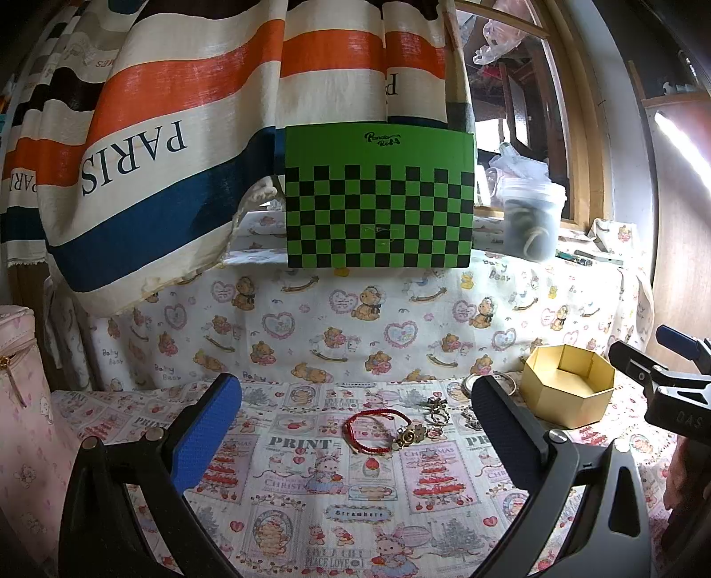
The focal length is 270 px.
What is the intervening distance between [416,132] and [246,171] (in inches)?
6.64

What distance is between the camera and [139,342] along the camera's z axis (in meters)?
0.281

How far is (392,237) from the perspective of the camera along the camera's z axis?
0.774 ft

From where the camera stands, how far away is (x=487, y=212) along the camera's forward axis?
38.4 cm

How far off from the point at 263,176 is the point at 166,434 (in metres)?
0.228

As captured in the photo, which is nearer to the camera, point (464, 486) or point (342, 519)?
point (342, 519)

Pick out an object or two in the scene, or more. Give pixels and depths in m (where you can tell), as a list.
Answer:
- red bracelet [378,427]
- printed cloth [311,511]: 0.142 m

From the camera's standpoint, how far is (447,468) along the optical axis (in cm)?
17.9

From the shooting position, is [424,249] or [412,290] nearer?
[424,249]

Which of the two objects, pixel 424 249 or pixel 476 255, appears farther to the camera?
pixel 476 255

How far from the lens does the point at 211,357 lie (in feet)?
0.968

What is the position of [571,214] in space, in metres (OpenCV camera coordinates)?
(0.453, -0.170, 0.415)

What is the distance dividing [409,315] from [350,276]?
0.245ft

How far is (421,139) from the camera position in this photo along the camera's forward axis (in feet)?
0.674

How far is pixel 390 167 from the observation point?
0.703ft

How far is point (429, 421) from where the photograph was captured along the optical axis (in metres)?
0.239

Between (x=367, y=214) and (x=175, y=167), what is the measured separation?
0.198 meters

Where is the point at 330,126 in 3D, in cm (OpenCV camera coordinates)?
(-2.0, -14.6, 20.1)
